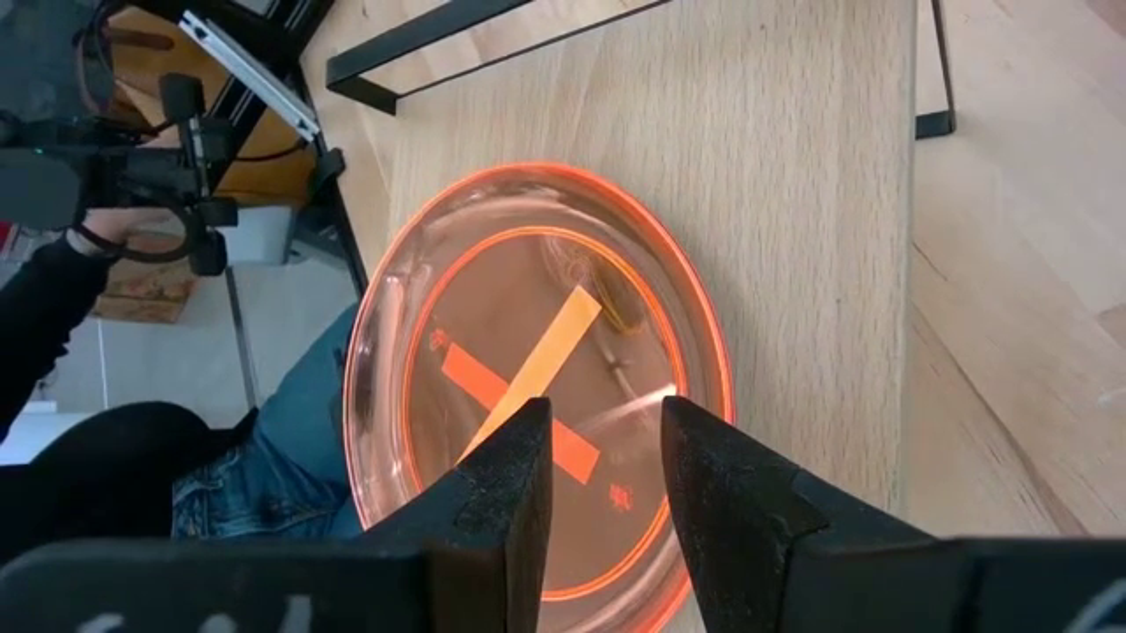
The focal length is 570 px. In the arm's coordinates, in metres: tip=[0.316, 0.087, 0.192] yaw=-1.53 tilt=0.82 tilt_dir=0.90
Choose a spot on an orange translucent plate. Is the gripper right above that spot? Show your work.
Orange translucent plate: pixel (537, 298)
Spot straight below the gripper: (725, 412)
Gap right in the image ≈ -0.062 m
Gap up in the image ≈ 0.038 m
Image right, in the arm's axes = (cos(yaw), sin(yaw)) = (cos(-1.53), sin(-1.53)) = (0.041, -0.999)
Image up, in the arm's axes = (-sin(yaw), cos(yaw)) = (0.999, 0.041)
Move = gap right × image right + gap up × image up = -0.062 × (0.041, -0.999) + 0.038 × (0.999, 0.041) = (0.035, 0.063) m
Goal = tip + move = (0.316, 0.087) + (0.035, 0.063) = (0.351, 0.150) m
Distance to move = √(0.035² + 0.063²) = 0.072 m
Lined up (within 0.02 m)? 0.072 ≥ 0.02, so no
